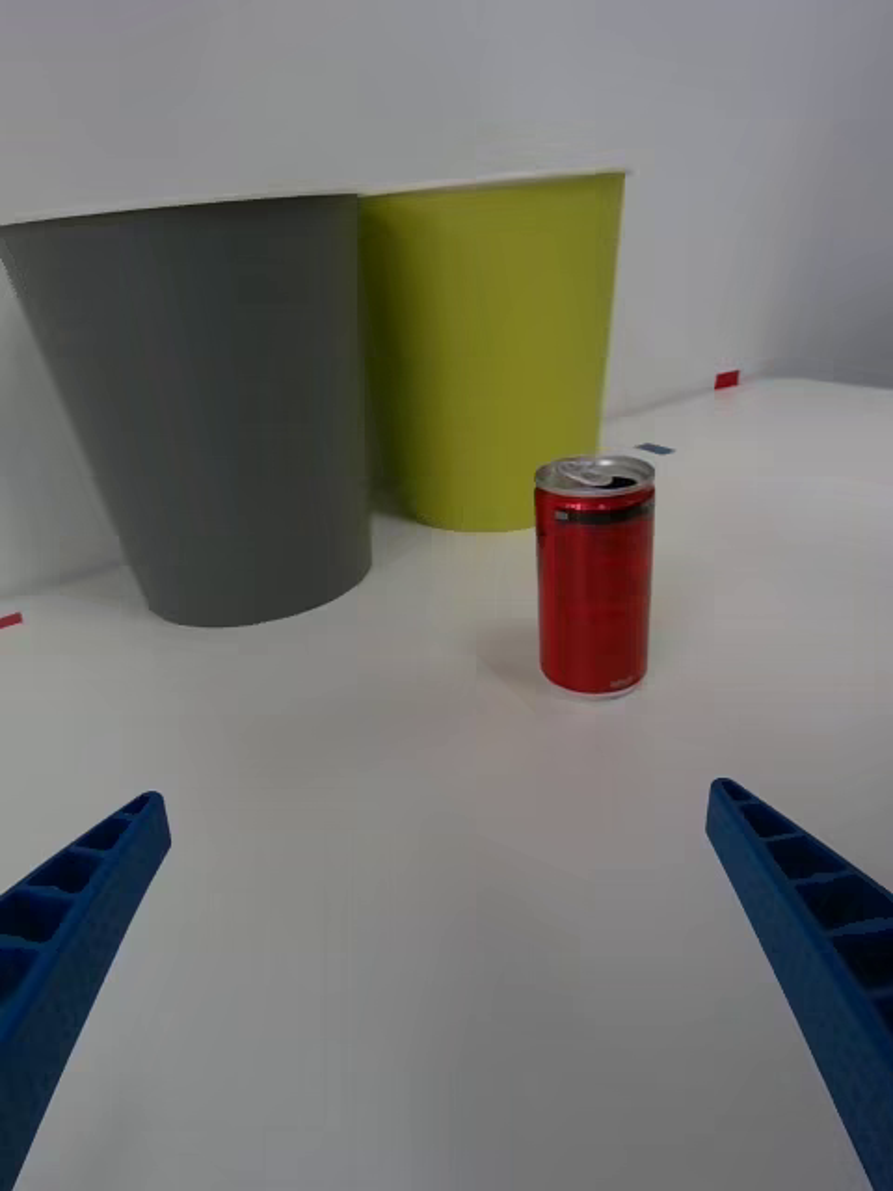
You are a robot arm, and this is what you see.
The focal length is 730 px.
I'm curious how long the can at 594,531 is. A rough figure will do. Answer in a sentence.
The span of the can at 594,531 along its longest direction is 11 cm.
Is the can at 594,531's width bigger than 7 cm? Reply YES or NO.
NO
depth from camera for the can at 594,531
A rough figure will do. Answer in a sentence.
The range from the camera to the can at 594,531 is 31 cm.
